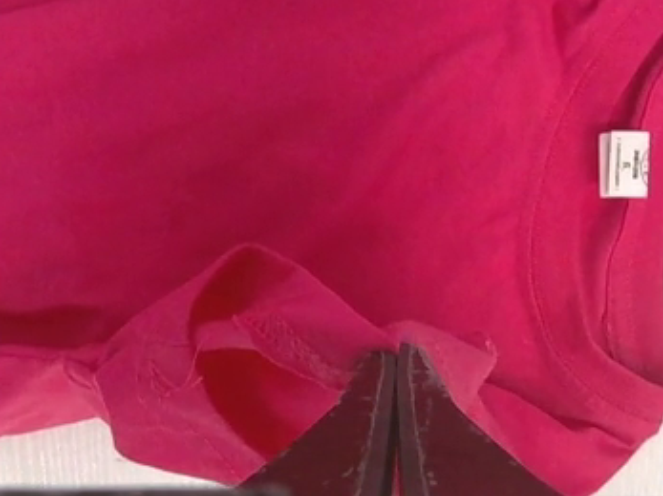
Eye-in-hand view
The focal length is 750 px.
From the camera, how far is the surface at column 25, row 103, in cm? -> approx. 28.9 cm
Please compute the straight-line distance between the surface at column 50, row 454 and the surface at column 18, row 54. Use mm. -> approx. 159 mm
